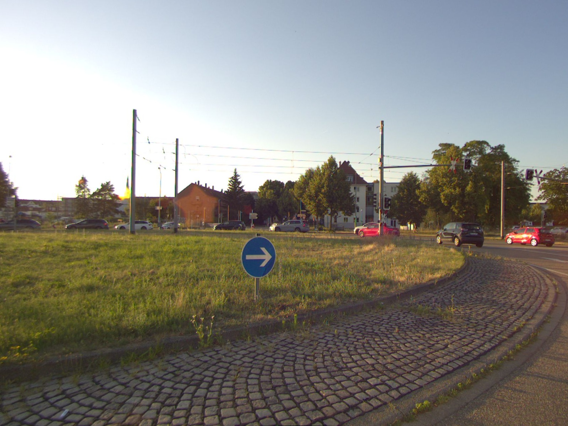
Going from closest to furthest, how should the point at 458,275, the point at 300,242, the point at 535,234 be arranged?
the point at 458,275, the point at 300,242, the point at 535,234

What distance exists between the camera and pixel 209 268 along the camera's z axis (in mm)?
7763

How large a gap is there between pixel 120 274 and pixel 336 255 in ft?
21.7

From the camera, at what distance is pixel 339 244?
1574 cm

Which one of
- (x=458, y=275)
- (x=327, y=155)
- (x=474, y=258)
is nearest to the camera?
(x=458, y=275)

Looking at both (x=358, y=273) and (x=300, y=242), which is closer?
(x=358, y=273)

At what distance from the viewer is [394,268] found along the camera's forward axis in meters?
8.63

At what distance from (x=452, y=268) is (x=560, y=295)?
2.52m

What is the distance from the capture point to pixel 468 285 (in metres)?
7.21

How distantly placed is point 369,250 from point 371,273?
570 centimetres

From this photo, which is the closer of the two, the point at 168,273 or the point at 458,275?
the point at 168,273

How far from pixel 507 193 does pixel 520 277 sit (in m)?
55.0

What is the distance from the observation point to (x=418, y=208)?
192 feet

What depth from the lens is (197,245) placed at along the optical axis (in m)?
12.3

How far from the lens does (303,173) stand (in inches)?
2765

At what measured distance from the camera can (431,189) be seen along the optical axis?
47.0 meters

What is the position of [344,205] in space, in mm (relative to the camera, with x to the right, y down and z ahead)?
(9723, -1103, 56011)

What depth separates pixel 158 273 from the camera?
6997mm

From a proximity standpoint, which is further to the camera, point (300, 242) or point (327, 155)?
point (327, 155)

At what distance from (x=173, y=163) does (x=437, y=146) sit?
39672 millimetres

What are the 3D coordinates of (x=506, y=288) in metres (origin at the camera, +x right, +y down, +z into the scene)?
(4.55, 1.48, 6.96)

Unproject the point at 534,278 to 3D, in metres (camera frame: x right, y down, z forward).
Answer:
(6.27, 1.56, 8.46)

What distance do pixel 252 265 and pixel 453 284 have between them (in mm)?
4715
